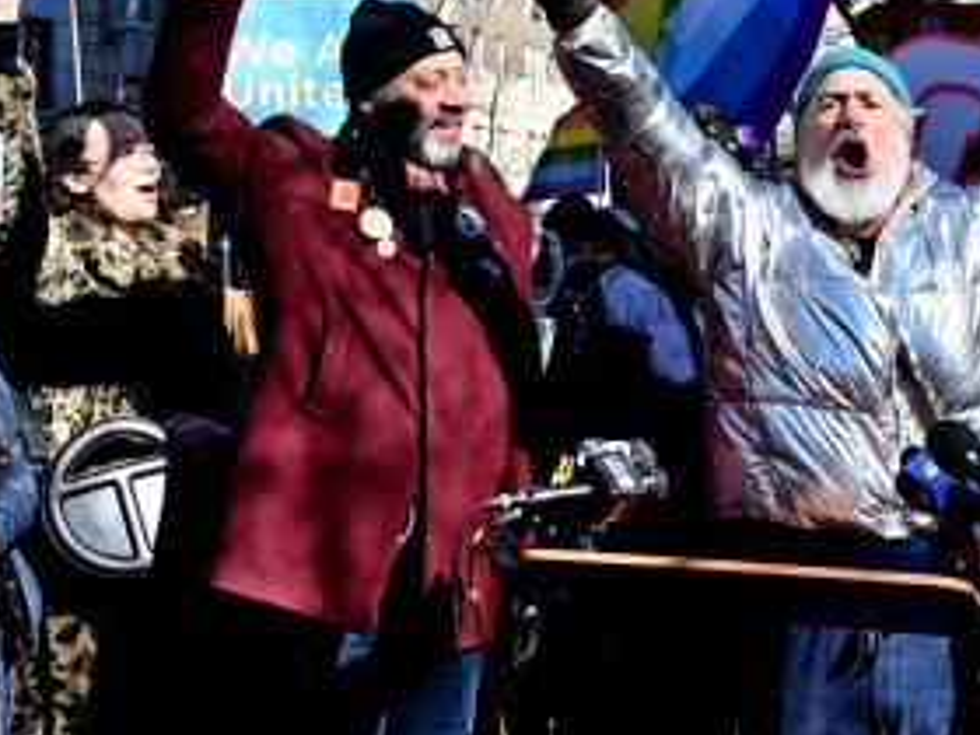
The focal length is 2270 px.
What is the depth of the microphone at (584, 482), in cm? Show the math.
Opposite edges: (499, 494), (667, 494)
Physical span across the view: about 29.4 cm
Apparent span = 667 - 499 = 168 px
Depth = focal length * physical span / apparent span = 2270 * 29.4 / 168 = 397.2 cm
